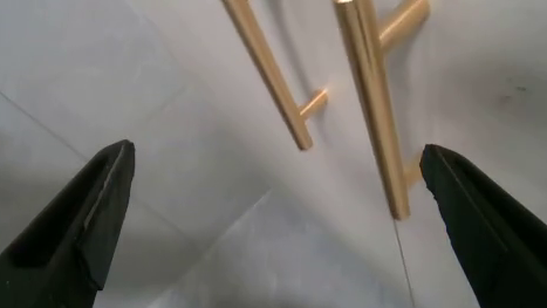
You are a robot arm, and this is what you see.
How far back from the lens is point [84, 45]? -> 0.482m.
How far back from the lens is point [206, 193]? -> 0.813m.
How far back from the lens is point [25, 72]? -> 0.461m.
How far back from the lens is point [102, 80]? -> 0.523m.
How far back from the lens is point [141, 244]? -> 0.770m.
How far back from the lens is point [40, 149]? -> 0.542m.
